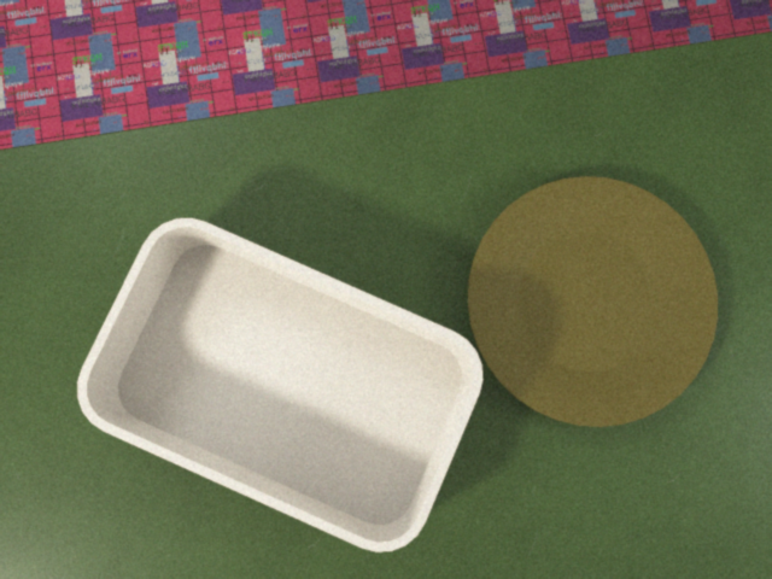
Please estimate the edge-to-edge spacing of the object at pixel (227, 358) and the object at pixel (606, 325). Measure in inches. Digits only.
0.4
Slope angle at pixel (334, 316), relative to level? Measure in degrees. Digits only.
0
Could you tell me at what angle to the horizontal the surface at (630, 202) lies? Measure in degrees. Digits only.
18
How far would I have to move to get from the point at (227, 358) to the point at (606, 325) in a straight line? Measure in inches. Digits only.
12.3
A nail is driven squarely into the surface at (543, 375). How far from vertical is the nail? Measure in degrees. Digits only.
20
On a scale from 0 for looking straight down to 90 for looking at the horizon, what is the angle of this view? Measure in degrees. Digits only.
8
